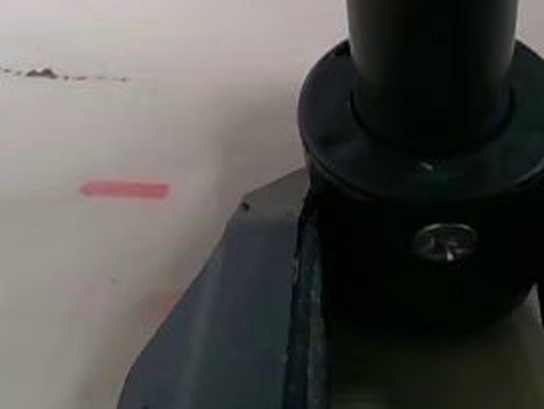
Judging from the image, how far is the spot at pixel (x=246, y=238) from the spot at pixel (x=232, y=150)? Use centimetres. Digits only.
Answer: 3.9
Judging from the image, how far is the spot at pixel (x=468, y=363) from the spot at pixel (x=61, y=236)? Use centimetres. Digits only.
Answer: 5.4
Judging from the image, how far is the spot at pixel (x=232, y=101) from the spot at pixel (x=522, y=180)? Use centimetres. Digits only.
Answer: 5.5
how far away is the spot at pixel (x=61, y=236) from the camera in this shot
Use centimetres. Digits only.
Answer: 10.6
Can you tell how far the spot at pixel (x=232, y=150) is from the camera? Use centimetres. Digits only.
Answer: 11.4
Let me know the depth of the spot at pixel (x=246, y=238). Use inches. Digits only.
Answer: 3.0
